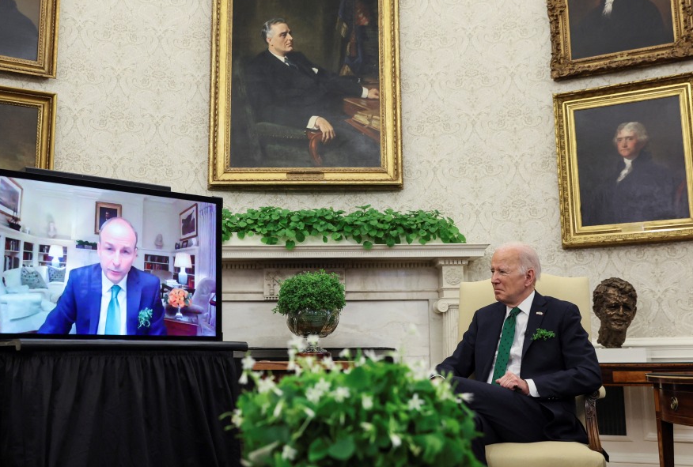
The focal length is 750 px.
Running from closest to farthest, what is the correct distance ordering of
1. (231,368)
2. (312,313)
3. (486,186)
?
(231,368) < (312,313) < (486,186)

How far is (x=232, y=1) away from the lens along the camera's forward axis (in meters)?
5.50

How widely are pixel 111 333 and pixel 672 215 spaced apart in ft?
11.8

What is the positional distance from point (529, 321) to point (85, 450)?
7.08 ft

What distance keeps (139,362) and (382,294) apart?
2.14 meters

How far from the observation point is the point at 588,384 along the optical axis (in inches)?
135

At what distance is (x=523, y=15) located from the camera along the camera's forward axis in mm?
5532

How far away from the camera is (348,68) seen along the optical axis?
18.1 feet

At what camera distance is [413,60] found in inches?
220

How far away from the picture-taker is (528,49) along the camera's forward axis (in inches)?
216

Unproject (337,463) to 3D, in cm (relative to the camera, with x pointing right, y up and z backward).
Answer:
(-2, -45, -146)

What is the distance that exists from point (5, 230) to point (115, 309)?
0.63 meters

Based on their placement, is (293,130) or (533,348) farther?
(293,130)

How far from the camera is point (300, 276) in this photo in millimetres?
4603

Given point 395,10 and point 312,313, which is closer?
point 312,313

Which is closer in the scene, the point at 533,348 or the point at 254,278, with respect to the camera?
the point at 533,348

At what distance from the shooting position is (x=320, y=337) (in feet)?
15.5

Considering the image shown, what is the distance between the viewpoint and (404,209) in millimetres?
5390

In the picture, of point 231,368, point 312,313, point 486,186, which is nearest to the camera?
point 231,368

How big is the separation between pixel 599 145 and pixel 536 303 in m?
1.85

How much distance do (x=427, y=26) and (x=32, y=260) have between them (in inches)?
137

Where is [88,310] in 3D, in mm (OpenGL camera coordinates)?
(-1210, -363, -3464)

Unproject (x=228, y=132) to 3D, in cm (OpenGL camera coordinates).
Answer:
(-85, 73, -532)
